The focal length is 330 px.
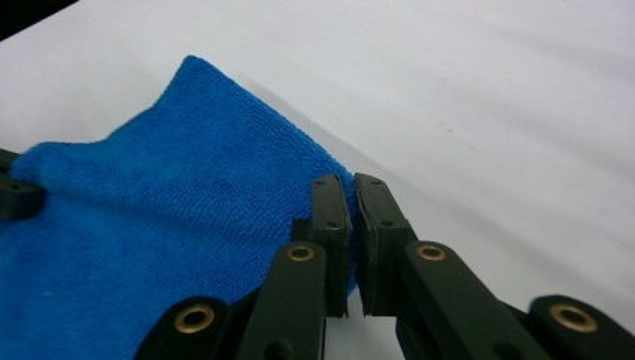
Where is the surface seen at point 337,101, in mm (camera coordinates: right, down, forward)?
(13, -47, 196)

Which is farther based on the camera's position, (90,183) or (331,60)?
(331,60)

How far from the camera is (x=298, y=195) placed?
0.135 meters

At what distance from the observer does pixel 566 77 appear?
0.581ft

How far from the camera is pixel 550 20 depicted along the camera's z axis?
0.204 m

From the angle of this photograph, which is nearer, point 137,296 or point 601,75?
point 137,296

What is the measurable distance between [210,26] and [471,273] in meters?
0.276

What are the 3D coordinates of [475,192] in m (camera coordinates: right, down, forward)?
(0.073, 0.006, 0.150)

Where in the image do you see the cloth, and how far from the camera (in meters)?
(172, 218), 0.150 meters

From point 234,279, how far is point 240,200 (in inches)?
1.45

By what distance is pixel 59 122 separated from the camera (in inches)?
9.10

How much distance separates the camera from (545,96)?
0.566 ft

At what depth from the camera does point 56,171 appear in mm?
170

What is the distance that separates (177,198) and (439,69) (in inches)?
6.47

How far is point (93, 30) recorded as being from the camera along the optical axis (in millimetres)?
297

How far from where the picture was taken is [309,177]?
14.0 centimetres

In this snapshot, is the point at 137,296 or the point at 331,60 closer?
the point at 137,296

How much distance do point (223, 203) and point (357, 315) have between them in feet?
0.242
